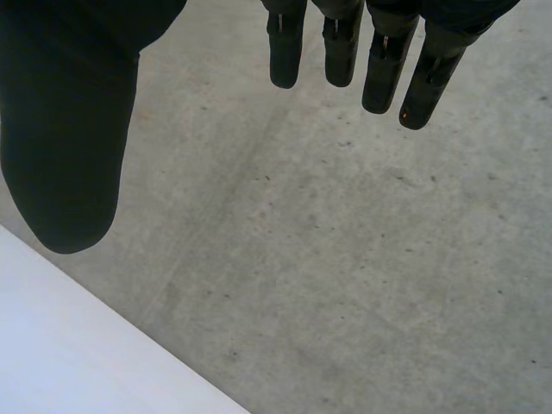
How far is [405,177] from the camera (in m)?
0.682

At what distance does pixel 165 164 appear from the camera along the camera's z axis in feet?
2.514

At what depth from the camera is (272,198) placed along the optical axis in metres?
0.721

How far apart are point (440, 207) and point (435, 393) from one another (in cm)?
35.2

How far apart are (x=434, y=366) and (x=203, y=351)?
0.457m

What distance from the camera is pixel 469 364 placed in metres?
0.628

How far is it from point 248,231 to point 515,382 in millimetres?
570

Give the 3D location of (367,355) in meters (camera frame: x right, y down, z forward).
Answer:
(0.185, 0.296, 0.659)

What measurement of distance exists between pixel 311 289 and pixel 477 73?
54.8 cm

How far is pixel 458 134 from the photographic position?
0.672 meters

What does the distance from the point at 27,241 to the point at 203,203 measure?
44.4cm

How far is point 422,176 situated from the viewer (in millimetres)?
676

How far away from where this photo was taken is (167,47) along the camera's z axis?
79.5 centimetres

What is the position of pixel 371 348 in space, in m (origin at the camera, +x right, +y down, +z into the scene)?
(0.192, 0.281, 0.660)

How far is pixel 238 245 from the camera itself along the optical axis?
722 mm

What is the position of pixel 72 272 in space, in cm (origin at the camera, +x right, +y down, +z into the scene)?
(-45.8, 15.8, 77.2)

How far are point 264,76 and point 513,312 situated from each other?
68.4 cm

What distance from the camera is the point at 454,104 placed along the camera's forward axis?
68.0 centimetres
